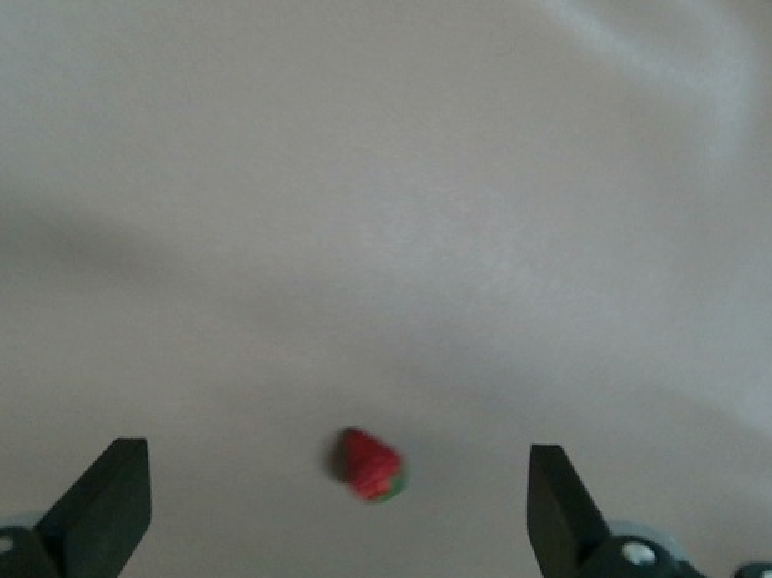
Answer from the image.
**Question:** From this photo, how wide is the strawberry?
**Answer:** Probably around 1.7 inches.

